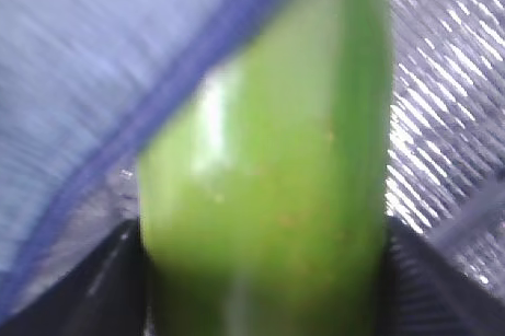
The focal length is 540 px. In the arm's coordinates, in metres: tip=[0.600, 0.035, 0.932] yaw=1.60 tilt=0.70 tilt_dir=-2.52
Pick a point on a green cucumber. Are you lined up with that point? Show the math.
Green cucumber: pixel (271, 203)
Where the gripper would land if it went straight down: (256, 250)
Error right in the image ≈ 0.013 m
Error up in the image ≈ 0.011 m
Image right, in the arm's axes = (cos(yaw), sin(yaw)) = (cos(1.60), sin(1.60)) = (-0.029, 1.000)
Image up, in the arm's axes = (-sin(yaw), cos(yaw)) = (-1.000, -0.029)
Move = error right * image right + error up * image up = 0.013 * (-0.029, 1.000) + 0.011 * (-1.000, -0.029) = (-0.011, 0.013) m
Target = tip + move = (0.600, 0.035) + (-0.011, 0.013) = (0.589, 0.048) m
Length of the move = sqrt((-0.011)^2 + 0.013^2) = 0.017 m
Lined up (within 0.02 m)? 0.017 < 0.02, so yes
